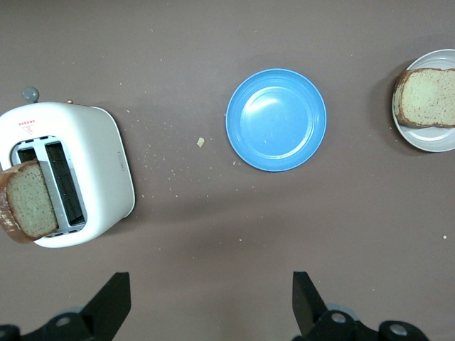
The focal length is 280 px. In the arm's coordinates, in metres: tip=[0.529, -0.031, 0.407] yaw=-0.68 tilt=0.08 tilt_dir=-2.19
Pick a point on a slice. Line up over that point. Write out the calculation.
Slice: at (27, 214)
Going straight down, the gripper lands at: (223, 169)
Error right in the image ~ -0.261 m
Error up in the image ~ -0.024 m
Image right, in the arm's axes = (cos(yaw), sin(yaw)) = (cos(-0.68), sin(-0.68)) = (0.778, -0.629)
Image up, in the arm's axes = (-sin(yaw), cos(yaw)) = (0.629, 0.778)
Move = error right * image right + error up * image up = -0.261 * (0.778, -0.629) + (-0.024) * (0.629, 0.778) = (-0.218, 0.145) m
New position = tip + move = (0.529, -0.031) + (-0.218, 0.145) = (0.311, 0.114) m
Distance to move = sqrt((-0.218)**2 + 0.145**2) = 0.262 m
Lined up before moving (within 0.02 m)? 0.262 >= 0.02, so no
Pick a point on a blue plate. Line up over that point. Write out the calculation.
Blue plate: at (275, 115)
Going straight down, the gripper lands at: (223, 169)
Error right in the image ~ 0.105 m
Error up in the image ~ 0.108 m
Image right, in the arm's axes = (cos(yaw), sin(yaw)) = (cos(-0.68), sin(-0.68)) = (0.778, -0.629)
Image up, in the arm's axes = (-sin(yaw), cos(yaw)) = (0.629, 0.778)
Move = error right * image right + error up * image up = 0.105 * (0.778, -0.629) + 0.108 * (0.629, 0.778) = (0.150, 0.018) m
New position = tip + move = (0.529, -0.031) + (0.150, 0.018) = (0.679, -0.013) m
Distance to move = sqrt(0.150**2 + 0.018**2) = 0.151 m
Lined up before moving (within 0.02 m)? 0.151 >= 0.02, so no
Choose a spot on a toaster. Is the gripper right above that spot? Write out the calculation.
Toaster: at (73, 138)
Going straight down, the gripper lands at: (223, 169)
Error right in the image ~ -0.216 m
Error up in the image ~ 0.075 m
Image right, in the arm's axes = (cos(yaw), sin(yaw)) = (cos(-0.68), sin(-0.68)) = (0.778, -0.629)
Image up, in the arm's axes = (-sin(yaw), cos(yaw)) = (0.629, 0.778)
Move = error right * image right + error up * image up = -0.216 * (0.778, -0.629) + 0.075 * (0.629, 0.778) = (-0.121, 0.194) m
New position = tip + move = (0.529, -0.031) + (-0.121, 0.194) = (0.408, 0.163) m
Distance to move = sqrt((-0.121)**2 + 0.194**2) = 0.229 m
Lined up (within 0.02 m)? 0.229 >= 0.02, so no
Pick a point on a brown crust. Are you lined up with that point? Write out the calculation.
Brown crust: at (8, 223)
Going straight down, the gripper lands at: (223, 169)
Error right in the image ~ -0.267 m
Error up in the image ~ -0.027 m
Image right, in the arm's axes = (cos(yaw), sin(yaw)) = (cos(-0.68), sin(-0.68)) = (0.778, -0.629)
Image up, in the arm's axes = (-sin(yaw), cos(yaw)) = (0.629, 0.778)
Move = error right * image right + error up * image up = -0.267 * (0.778, -0.629) + (-0.027) * (0.629, 0.778) = (-0.225, 0.147) m
New position = tip + move = (0.529, -0.031) + (-0.225, 0.147) = (0.304, 0.116) m
Distance to move = sqrt((-0.225)**2 + 0.147**2) = 0.269 m
Lined up (within 0.02 m)? 0.269 >= 0.02, so no
